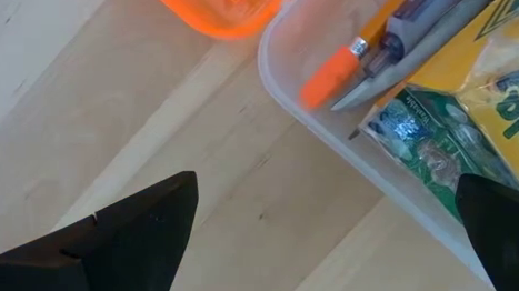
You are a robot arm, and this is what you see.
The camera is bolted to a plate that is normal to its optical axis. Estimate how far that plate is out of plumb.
82 deg
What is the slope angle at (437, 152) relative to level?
50 deg
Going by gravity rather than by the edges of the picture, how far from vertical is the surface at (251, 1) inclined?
87 deg
